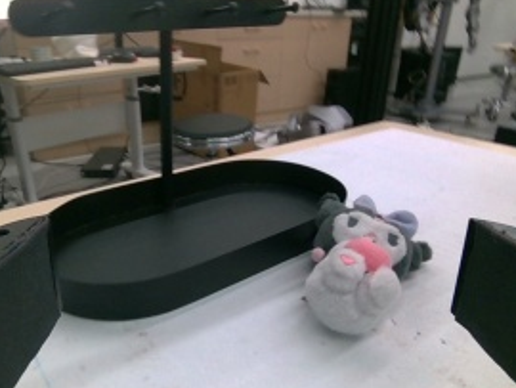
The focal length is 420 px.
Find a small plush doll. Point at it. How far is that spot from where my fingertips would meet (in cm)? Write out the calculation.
Where the fingertips would meet: pixel (249, 237), depth ~ 11.4 cm
Small plush doll: pixel (367, 253), depth ~ 24.7 cm
Ahead = object depth - fingertip depth = 24.7 - 11.4 = 13.3 cm
Right of the fingertips ~ 8.2 cm
Down from the fingertips ~ 1.8 cm
Straight-line distance = sqrt(ahead**2 + right**2 + down**2) = sqrt(13.3**2 + 8.2**2 + 1.8**2) = 15.7 cm
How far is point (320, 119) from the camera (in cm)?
245.3
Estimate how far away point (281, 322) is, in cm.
27.3
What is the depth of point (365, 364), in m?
0.240
